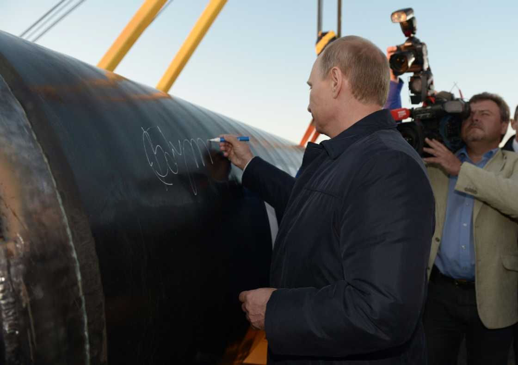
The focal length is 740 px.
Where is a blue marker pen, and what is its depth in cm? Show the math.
Location: (223, 139)
Edges: (208, 139), (249, 139)
Span in the image = 249 - 208 = 41 px
Real span ≈ 13.6 cm
Depth = focal length · real span / span in the image = 740 · 13.6 / 41 = 245.5 cm
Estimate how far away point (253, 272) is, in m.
2.359
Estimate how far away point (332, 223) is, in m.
1.713
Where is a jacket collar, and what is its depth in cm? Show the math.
Location: (358, 132)
Edges: (325, 150), (391, 114)
Span in the image = √((391 - 325)² + (150 - 114)²) = 75 px
Real span ≈ 18.2 cm
Depth = focal length · real span / span in the image = 740 · 18.2 / 75 = 179.6 cm
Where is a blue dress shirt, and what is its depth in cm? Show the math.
Location: (459, 228)
Edges: (453, 278), (465, 148)
Span in the image = √((465 - 453)² + (278 - 148)²) = 131 px
Real span ≈ 46.8 cm
Depth = focal length · real span / span in the image = 740 · 46.8 / 131 = 264.4 cm
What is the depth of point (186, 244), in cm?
194.3
